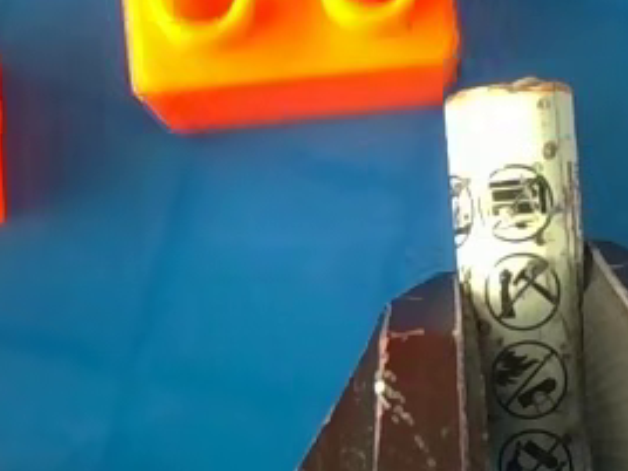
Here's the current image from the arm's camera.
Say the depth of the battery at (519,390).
9.3 centimeters
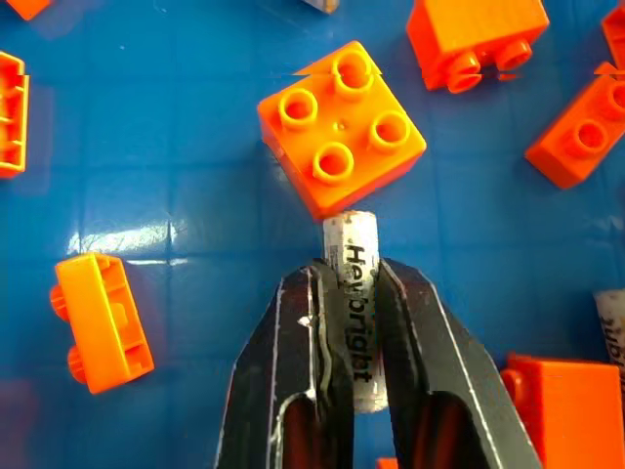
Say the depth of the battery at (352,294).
8.9 centimeters
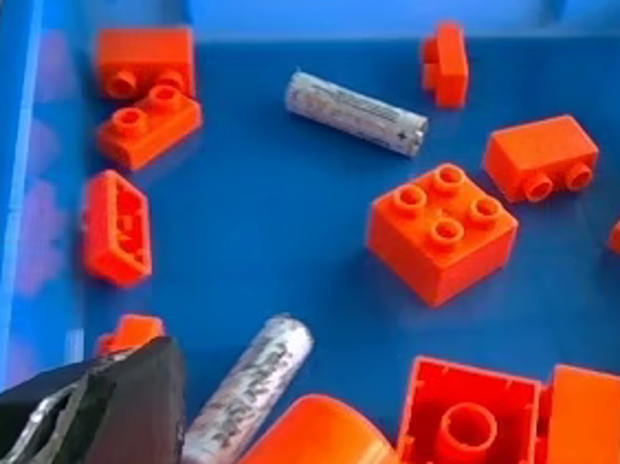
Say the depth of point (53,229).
21.6 centimeters
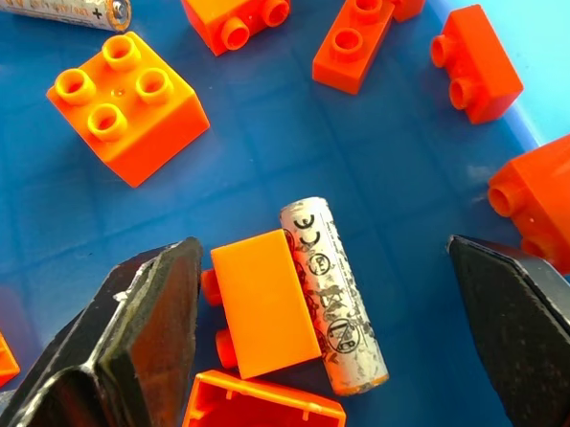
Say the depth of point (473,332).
8.7 centimeters
